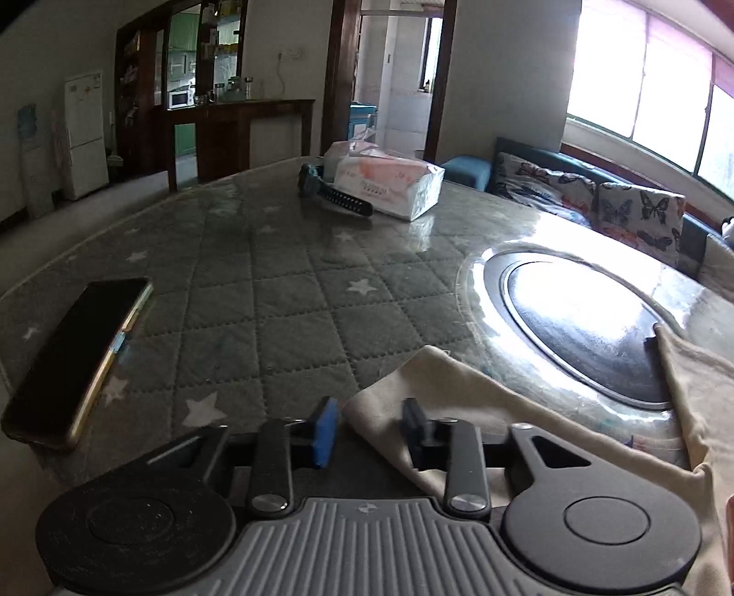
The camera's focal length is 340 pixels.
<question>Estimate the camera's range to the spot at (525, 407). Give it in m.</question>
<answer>0.174 metres</answer>
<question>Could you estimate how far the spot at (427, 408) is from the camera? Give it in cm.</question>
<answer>17.7 centimetres</answer>
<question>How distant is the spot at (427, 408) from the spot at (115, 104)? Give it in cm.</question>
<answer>461.7 centimetres</answer>
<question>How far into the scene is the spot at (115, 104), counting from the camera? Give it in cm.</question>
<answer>251.5 centimetres</answer>
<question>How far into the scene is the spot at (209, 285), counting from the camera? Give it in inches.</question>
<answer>10.0 inches</answer>
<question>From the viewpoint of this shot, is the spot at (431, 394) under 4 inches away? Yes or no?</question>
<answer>No</answer>
